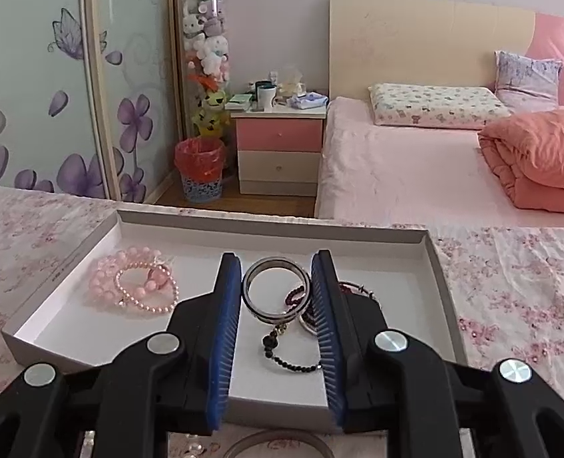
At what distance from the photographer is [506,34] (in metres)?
1.825

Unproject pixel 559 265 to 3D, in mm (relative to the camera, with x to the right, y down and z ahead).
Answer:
(294, 52, 366)

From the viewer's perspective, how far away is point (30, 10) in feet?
3.347

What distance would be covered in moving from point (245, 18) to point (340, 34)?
54.4 cm

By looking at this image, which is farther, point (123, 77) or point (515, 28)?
point (515, 28)

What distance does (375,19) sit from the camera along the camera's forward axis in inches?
75.28

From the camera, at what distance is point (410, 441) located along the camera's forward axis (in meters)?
0.055

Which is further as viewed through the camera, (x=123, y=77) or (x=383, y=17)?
(x=383, y=17)

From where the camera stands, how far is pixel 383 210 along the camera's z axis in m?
1.130

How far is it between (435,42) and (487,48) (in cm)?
30.6

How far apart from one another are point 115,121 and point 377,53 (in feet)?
4.494

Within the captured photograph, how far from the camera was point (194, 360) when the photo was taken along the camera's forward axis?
0.255 ft

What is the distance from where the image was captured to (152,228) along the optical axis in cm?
42.4

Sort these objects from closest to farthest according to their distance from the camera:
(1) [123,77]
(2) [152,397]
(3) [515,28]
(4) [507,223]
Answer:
(2) [152,397] → (4) [507,223] → (1) [123,77] → (3) [515,28]

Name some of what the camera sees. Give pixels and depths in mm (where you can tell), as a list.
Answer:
- gray tray [445,302]: 305 mm
- silver bangle [272,287]

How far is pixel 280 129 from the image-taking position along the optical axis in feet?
6.469

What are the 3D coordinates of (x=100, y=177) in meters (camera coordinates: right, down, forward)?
(-0.768, -0.200, 1.619)

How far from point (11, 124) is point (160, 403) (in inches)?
52.27
